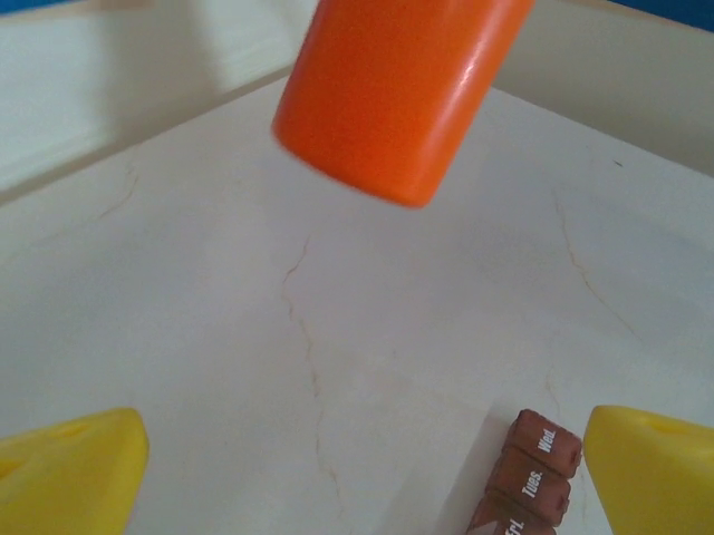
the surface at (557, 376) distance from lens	12.5 inches
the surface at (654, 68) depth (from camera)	21.7 inches
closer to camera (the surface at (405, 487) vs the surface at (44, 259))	the surface at (405, 487)
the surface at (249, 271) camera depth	13.8 inches
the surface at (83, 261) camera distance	13.3 inches
